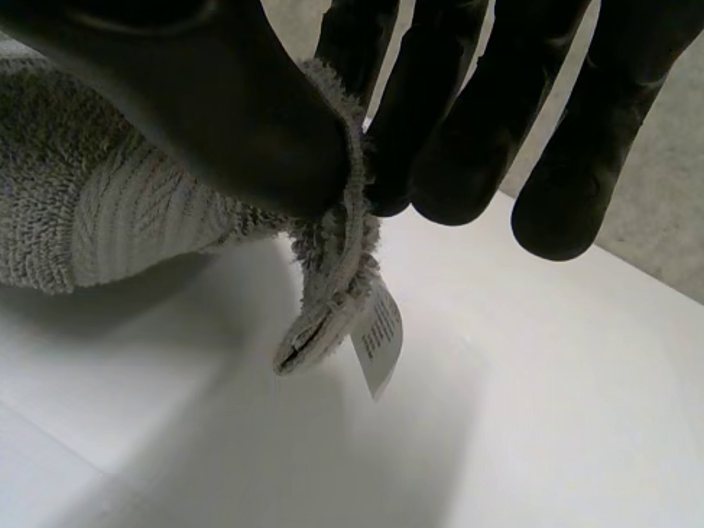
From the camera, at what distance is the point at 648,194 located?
0.586 m

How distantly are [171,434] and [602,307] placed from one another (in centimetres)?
37.2

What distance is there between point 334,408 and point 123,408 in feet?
0.251

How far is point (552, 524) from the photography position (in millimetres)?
220

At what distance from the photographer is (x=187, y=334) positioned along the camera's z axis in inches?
8.59

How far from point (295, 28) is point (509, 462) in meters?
0.564

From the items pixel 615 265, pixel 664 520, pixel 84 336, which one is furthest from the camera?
pixel 615 265

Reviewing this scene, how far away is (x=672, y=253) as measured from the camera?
0.596 metres

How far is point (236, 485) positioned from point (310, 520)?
0.082 ft

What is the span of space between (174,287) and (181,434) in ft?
0.244

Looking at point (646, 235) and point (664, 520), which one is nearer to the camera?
point (664, 520)

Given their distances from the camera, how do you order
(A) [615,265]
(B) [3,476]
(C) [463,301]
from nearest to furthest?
(B) [3,476]
(C) [463,301]
(A) [615,265]

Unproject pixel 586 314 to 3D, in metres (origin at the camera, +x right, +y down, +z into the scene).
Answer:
(0.176, 0.038, 0.420)

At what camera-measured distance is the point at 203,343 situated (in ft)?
0.715

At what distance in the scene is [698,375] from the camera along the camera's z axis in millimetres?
423

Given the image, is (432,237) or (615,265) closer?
(432,237)

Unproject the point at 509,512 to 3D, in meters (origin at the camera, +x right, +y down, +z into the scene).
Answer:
(0.060, 0.095, 0.215)

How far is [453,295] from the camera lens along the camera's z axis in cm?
34.3

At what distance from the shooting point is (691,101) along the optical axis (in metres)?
0.544

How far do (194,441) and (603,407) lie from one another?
0.765ft

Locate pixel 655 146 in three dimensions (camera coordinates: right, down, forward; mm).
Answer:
(312, -120, 568)

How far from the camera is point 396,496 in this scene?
19.7cm
